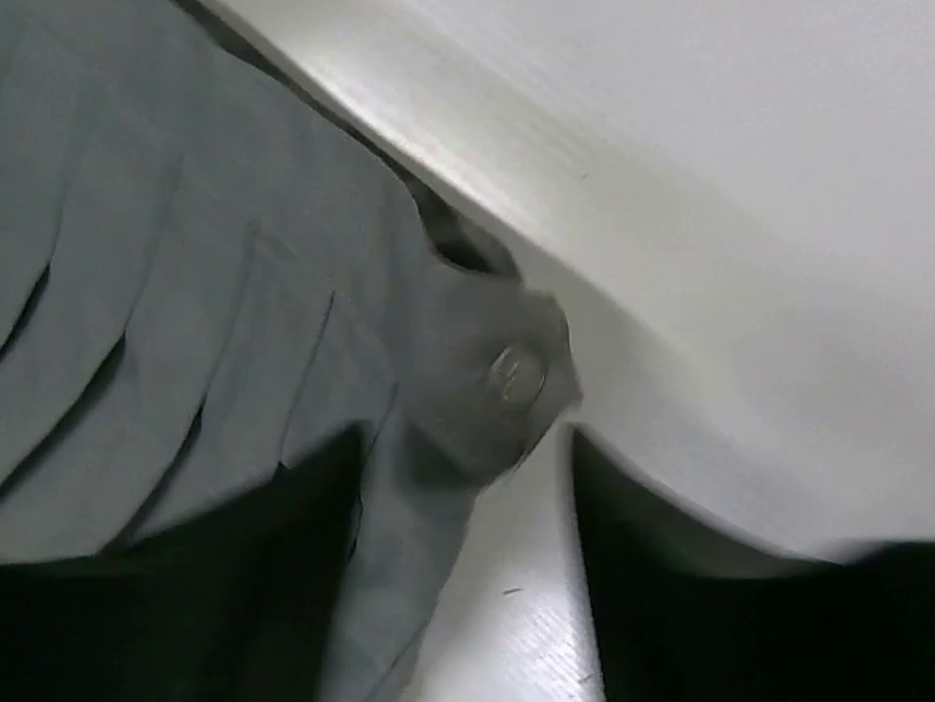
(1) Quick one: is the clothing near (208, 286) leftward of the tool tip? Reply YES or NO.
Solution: YES
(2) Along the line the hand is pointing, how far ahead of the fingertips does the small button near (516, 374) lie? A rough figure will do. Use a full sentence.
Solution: Along the gripper's pointing direction, the small button near (516, 374) lies ahead of the fingertips by 6 cm.
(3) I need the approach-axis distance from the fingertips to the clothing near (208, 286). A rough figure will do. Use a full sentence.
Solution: Measured along the approach axis, the fingertips are short of the clothing near (208, 286) by 10 cm.
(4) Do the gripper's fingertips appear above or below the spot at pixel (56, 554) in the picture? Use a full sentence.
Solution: In the picture, the gripper's fingertips are above the spot at pixel (56, 554).
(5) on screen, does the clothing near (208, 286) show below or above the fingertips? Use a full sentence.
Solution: In the photo, the clothing near (208, 286) is above the fingertips.
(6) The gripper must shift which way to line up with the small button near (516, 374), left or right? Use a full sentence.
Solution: For alignment with the small button near (516, 374), the direction of travel is right.
